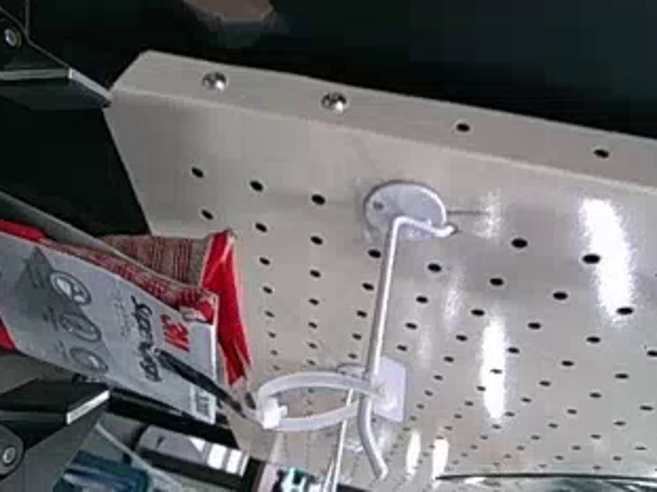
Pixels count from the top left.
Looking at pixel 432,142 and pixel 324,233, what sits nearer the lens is pixel 432,142.
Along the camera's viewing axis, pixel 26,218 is 13.4cm out.
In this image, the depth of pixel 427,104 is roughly 18.0cm.
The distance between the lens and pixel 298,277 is 25.6cm.
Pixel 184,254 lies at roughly 13.9cm from the camera.
